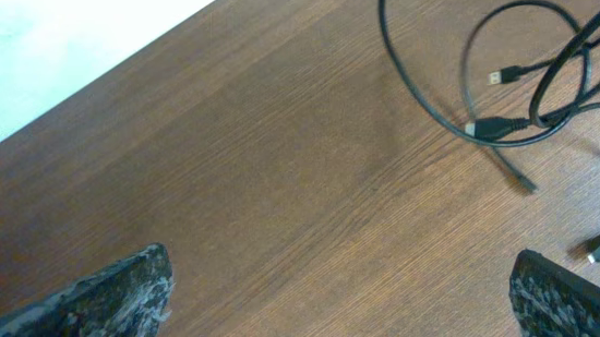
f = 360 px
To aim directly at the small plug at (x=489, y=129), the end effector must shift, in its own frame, down.
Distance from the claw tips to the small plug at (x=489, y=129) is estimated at 37.3 cm.
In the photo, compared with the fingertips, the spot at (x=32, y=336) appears lower.
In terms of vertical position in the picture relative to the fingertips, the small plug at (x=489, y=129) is further up.
